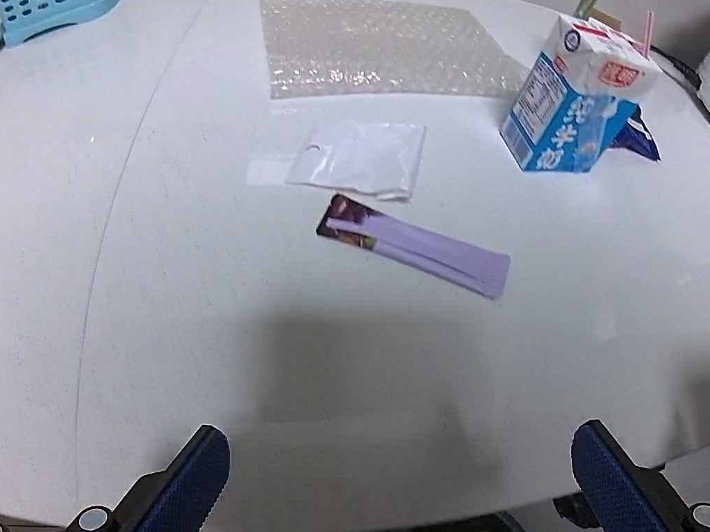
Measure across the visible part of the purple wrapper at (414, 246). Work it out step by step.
Physical size ~ 10.4 cm
Opposite edges: (324, 213), (507, 280)
Size in pixels = sqrt((507 - 324)**2 + (280 - 213)**2) = 195 px
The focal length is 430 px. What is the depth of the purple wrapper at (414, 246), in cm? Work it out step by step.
Distance from the camera = focal length * physical size / size in pixels = 430 * 10.4 / 195 = 22.9 cm
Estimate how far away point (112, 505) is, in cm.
14.3
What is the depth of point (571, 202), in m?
0.269
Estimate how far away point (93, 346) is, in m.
0.170
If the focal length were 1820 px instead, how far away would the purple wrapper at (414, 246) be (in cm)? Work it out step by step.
Distance from the camera = focal length * physical size / size in pixels = 1820 * 10.4 / 195 = 97.1 cm
